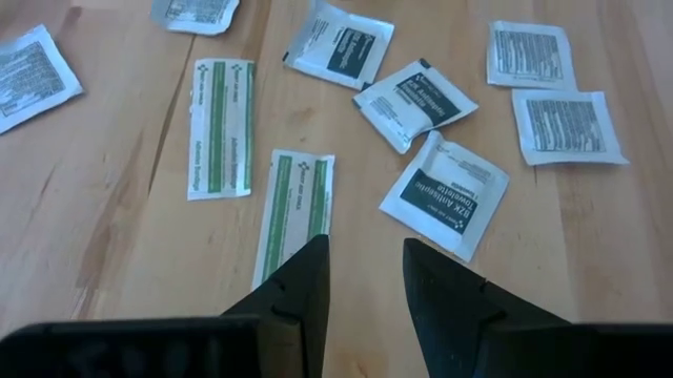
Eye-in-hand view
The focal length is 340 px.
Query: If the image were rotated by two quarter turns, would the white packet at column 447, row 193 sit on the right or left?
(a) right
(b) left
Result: (b) left
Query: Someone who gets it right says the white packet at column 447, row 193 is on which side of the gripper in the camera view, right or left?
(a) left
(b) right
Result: (b) right
